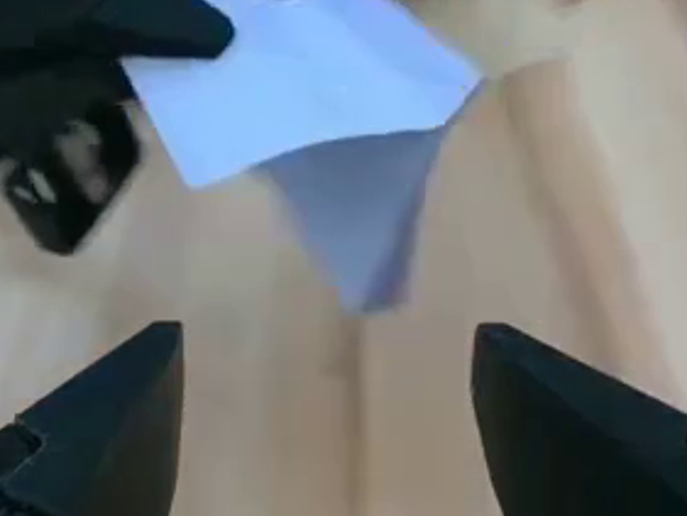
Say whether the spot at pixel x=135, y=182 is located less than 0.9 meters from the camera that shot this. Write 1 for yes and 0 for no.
1
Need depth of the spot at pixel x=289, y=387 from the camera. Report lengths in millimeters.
Roughly 286 millimeters.
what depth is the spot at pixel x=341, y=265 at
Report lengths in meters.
Maybe 0.215 meters.
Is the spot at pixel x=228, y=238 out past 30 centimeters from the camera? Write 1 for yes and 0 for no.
1
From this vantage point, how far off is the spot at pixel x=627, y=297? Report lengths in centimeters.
24.8 centimeters.
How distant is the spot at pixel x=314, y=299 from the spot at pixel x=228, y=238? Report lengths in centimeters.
Somewhere around 7.0 centimeters.
